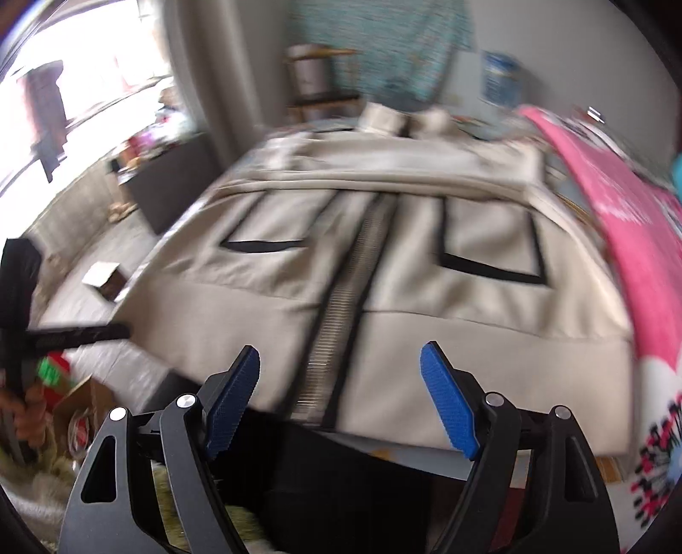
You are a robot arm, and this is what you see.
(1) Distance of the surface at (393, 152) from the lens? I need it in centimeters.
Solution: 37.4
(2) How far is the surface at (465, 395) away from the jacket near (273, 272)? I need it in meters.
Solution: 0.184
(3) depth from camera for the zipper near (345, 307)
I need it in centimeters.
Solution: 19.4
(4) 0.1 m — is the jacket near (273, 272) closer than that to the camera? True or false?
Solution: False
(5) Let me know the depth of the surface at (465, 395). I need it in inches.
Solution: 2.9
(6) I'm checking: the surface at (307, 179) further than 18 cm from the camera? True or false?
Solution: True
